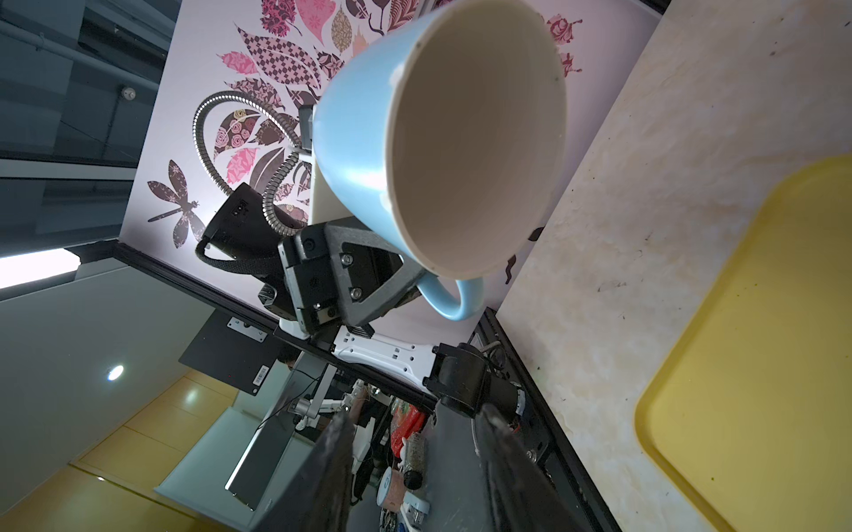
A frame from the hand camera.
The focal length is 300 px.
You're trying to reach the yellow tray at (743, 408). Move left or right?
Right.
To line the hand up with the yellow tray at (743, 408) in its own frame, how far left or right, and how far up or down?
24.9 cm to the right, 11.1 cm down.
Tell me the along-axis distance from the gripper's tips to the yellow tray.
9.4 cm.
